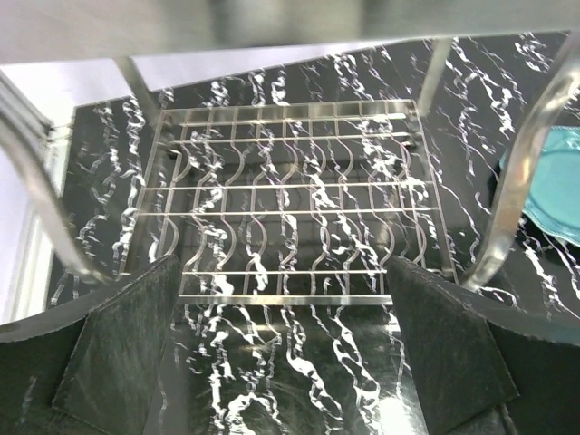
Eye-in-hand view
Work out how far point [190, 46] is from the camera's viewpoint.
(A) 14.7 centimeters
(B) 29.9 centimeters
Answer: A
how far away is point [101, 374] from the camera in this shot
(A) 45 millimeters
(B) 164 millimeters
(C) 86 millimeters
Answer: C
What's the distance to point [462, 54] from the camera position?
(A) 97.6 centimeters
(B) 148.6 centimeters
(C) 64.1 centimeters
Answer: C
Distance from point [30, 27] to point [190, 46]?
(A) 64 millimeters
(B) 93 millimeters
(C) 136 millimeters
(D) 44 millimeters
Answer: A
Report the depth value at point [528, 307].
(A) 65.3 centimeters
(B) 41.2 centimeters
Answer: B
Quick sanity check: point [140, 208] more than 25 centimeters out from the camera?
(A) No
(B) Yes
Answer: B
